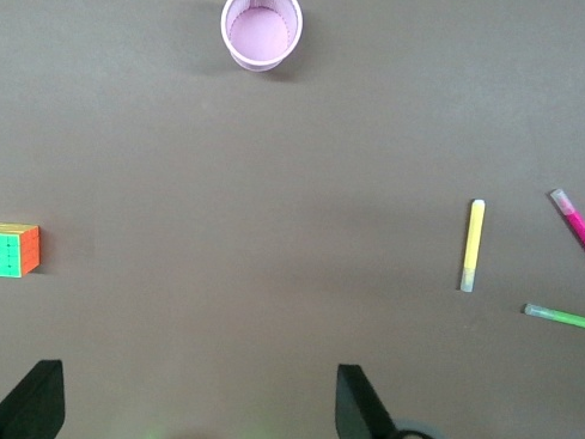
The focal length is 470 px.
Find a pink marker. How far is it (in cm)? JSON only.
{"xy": [567, 209], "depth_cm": 62.7}
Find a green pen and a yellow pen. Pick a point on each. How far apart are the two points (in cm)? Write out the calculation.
Green pen: at (535, 311), depth ≈ 65.9 cm
Yellow pen: at (477, 207), depth ≈ 63.0 cm
Gap across the image ≈ 17.9 cm
Depth gap = 65.9 - 63.0 = 2.9 cm
Straight-line distance = sqrt(gap across the image^2 + depth gap^2) = sqrt(17.9^2 + 2.9^2) = 18.1 cm
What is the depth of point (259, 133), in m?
0.629
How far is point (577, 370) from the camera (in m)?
0.681
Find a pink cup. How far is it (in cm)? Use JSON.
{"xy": [262, 18], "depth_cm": 59.6}
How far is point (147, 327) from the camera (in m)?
0.693
